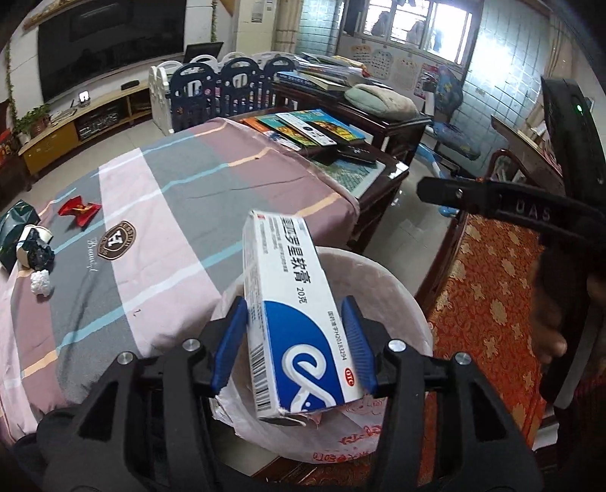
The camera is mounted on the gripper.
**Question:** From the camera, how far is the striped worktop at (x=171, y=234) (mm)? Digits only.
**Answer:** 337

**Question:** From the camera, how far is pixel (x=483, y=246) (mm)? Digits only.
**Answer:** 557

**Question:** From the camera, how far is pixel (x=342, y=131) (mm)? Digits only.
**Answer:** 621

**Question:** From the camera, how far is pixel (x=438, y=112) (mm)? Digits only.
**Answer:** 1413

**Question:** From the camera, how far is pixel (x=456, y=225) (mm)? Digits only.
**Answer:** 1091

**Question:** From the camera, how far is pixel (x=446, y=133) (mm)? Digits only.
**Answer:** 1282

